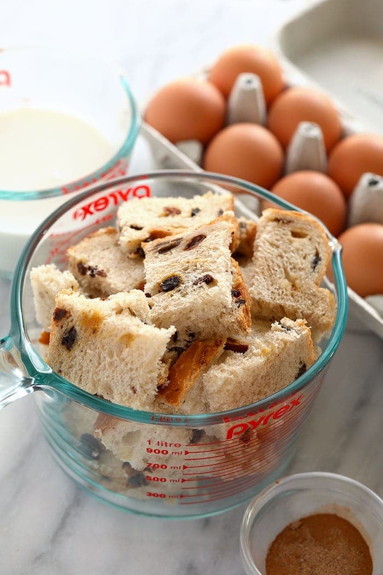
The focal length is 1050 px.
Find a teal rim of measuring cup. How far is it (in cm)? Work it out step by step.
Position in the image: (156, 418)
Opposite edges: (11, 326), (347, 300)
Size in pixels = √((347 - 11)² + (326 - 300)²) = 337 px
Real size ≈ 14.0 cm
Distance = focal length × real size / size in pixels = 1050 × 14.0 / 337 = 43.6 cm
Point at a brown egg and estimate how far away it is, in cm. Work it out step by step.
Position in the image: (245, 154)
Opposite edges: (208, 146), (282, 162)
Size in pixels = √((282 - 208)² + (162 - 146)²) = 76 px
Real size ≈ 4.4 cm
Distance = focal length × real size / size in pixels = 1050 × 4.4 / 76 = 60.8 cm
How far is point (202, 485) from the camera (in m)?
0.47
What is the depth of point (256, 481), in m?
0.49
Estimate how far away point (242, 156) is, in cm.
60.1
